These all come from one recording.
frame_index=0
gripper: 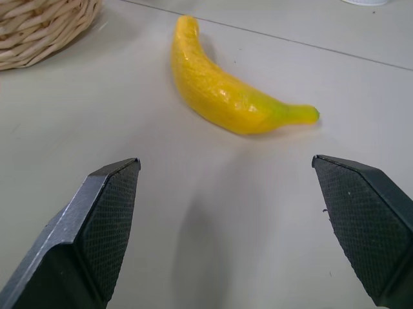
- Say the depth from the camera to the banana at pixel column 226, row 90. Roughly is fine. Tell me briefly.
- About 159 millimetres.
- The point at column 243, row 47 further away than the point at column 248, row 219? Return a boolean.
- True
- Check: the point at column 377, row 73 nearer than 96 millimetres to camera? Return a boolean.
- False
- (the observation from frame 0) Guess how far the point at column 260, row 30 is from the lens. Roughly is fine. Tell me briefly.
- Around 259 millimetres.
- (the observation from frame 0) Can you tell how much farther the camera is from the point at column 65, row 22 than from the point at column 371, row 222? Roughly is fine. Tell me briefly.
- Close to 141 millimetres.
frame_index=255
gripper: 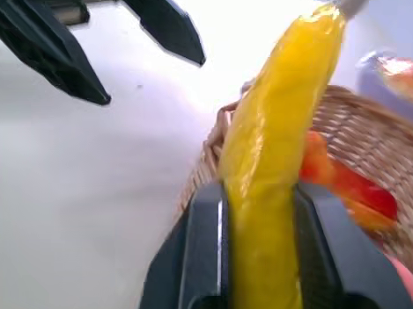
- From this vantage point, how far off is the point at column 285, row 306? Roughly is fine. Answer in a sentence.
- It's about 75 millimetres away.
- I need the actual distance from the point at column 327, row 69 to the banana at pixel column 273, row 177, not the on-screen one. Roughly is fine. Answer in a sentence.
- That's roughly 42 millimetres.
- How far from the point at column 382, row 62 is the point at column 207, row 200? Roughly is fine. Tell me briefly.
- Just about 456 millimetres.
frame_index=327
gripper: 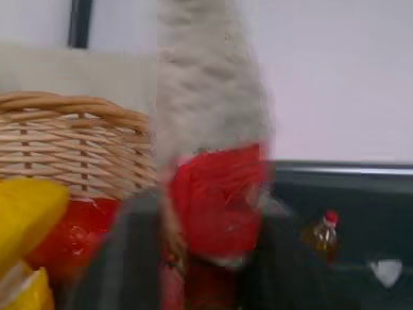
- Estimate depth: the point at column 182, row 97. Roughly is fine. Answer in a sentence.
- It's about 69 millimetres away.
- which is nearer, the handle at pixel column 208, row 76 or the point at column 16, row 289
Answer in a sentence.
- The handle at pixel column 208, row 76 is closest.
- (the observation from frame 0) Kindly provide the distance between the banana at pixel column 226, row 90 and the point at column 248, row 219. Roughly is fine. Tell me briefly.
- Looks like 79 millimetres.
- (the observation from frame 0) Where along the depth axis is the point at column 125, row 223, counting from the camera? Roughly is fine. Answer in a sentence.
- It's about 83 millimetres away.
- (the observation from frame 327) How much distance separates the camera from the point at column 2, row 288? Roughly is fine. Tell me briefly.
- About 153 millimetres.
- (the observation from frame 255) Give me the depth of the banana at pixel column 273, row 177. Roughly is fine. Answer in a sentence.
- That's 89 millimetres.
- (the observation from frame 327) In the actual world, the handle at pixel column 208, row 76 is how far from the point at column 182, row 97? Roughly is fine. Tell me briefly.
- Just about 5 millimetres.
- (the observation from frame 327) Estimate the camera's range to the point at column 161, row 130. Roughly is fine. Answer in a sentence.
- It's 71 millimetres away.
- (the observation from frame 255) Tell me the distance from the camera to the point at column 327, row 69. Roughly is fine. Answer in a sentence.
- I'd estimate 107 millimetres.
